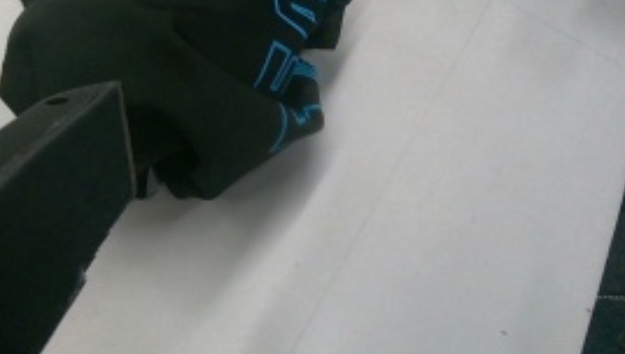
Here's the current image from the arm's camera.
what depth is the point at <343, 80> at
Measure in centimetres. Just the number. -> 25.6
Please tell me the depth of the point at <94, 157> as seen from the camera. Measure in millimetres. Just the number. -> 80
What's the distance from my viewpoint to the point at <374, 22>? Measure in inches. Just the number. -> 10.8
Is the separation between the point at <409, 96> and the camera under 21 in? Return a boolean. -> true
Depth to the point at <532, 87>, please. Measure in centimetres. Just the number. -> 27.2
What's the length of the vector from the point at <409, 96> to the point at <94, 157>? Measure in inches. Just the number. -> 7.9
